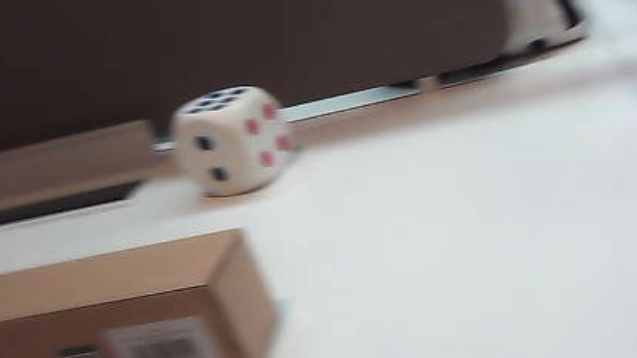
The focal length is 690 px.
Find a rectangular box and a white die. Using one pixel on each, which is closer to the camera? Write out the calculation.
Rectangular box: pixel (173, 316), depth ≈ 37.7 cm
White die: pixel (234, 141), depth ≈ 62.2 cm
Comparison: 37.7 < 62.2
Closer to the camera: rectangular box
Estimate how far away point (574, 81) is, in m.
0.680
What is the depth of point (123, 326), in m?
0.385
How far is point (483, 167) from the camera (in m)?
0.560
